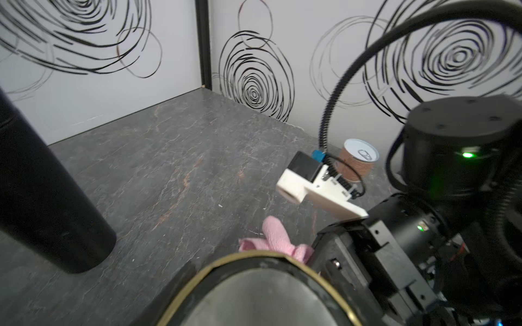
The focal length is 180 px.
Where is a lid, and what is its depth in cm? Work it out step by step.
Location: (357, 147)
Endpoints: (344, 143), (378, 158)
Apparent size = sqrt((378 - 344)^2 + (158 - 143)^2) = 37 px
Physical size ≈ 7.9 cm
Depth = focal length * physical size / apparent size = 180 * 7.9 / 37 = 38.4 cm
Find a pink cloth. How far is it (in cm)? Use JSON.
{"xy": [276, 242], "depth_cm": 18.4}
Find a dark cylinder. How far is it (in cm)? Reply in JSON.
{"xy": [49, 216], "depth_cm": 18.0}
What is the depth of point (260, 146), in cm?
47.3
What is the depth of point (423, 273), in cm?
14.5
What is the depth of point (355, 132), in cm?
52.9
